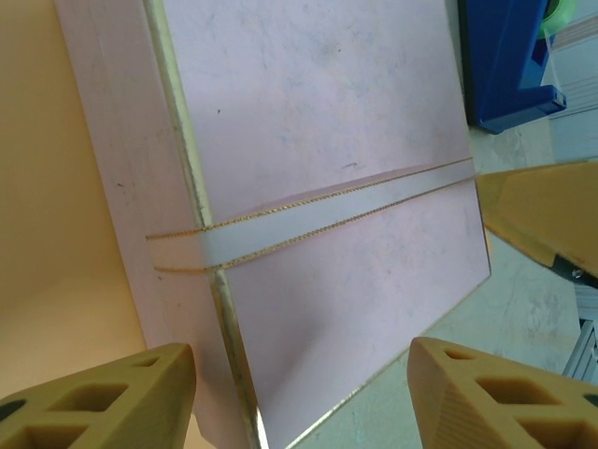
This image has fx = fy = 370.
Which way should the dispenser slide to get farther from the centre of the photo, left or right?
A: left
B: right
B: right
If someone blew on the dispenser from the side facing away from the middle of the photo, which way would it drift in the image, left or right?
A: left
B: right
A: left
